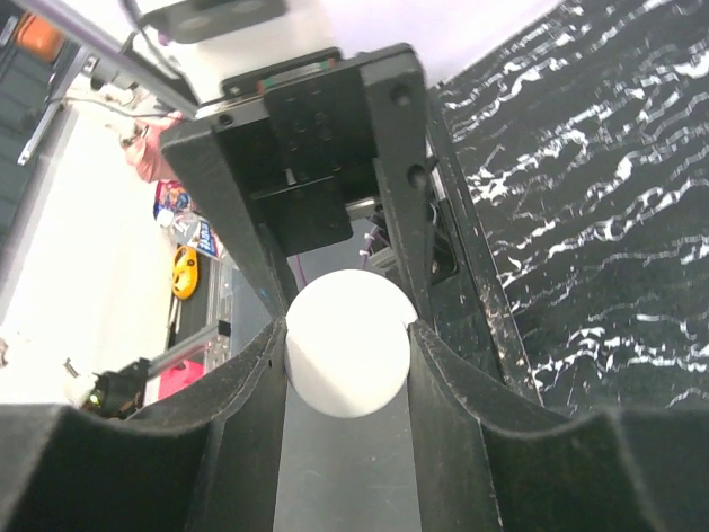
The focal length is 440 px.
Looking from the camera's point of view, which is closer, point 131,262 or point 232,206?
point 232,206

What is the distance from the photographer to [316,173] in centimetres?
20.0

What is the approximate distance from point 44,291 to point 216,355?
1.719 m

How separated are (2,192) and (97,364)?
0.953 metres

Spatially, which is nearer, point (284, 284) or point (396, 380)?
point (396, 380)

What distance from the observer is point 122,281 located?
2.488 m

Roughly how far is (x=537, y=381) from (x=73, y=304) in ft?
7.726

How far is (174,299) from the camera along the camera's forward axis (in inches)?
107.64

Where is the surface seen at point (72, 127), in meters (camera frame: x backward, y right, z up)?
(-2.596, -1.671, 0.818)

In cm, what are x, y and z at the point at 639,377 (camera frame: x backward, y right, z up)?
(-41.8, 27.3, -10.6)

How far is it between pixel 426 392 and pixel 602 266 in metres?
0.445

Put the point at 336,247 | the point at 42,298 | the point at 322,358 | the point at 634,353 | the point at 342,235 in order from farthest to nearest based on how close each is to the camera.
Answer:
the point at 42,298 > the point at 336,247 > the point at 634,353 > the point at 342,235 > the point at 322,358

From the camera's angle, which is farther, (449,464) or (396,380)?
(396,380)

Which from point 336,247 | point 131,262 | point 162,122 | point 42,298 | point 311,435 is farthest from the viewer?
point 131,262

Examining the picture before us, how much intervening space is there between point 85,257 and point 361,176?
258.7 cm

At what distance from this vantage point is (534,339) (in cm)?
49.5

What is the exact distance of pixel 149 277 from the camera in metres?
2.668

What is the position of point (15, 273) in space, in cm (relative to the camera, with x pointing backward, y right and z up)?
(-202.0, -157.0, -3.4)

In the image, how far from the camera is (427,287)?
191 mm

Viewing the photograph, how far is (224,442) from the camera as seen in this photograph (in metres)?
0.073

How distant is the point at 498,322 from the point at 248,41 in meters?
0.457

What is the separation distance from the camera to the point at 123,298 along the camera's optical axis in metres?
2.456

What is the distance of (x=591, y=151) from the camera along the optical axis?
1.762 ft
